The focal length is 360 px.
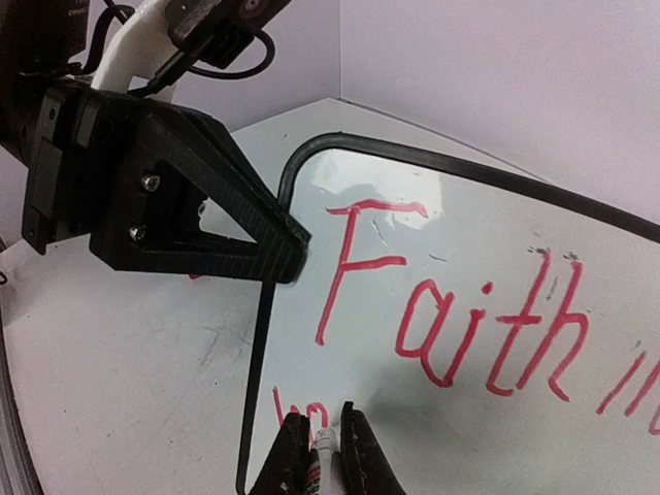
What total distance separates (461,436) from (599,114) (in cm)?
51.3

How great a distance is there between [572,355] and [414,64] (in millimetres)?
615

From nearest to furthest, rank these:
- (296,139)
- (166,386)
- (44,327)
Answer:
(166,386), (44,327), (296,139)

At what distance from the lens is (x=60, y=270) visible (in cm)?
35.9

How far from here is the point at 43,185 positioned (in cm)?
10.1

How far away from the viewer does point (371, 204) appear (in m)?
0.115

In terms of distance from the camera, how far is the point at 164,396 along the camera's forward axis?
9.96 inches

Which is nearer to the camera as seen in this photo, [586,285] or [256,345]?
[586,285]

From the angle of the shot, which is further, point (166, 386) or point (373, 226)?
point (166, 386)

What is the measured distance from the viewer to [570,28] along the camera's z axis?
0.347 metres

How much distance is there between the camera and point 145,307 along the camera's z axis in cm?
32.1

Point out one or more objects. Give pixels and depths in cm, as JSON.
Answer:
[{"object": "red marker", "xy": [322, 454], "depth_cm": 8.4}]

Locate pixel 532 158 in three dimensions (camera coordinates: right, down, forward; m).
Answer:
(0.345, -0.148, 0.500)

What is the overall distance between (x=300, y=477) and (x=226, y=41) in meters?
0.151

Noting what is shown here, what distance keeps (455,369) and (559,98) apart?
1.676ft

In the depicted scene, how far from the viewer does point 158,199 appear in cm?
12.6

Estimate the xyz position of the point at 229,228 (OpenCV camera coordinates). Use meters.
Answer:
(-0.104, -0.023, 0.392)

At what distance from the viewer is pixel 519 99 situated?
468mm
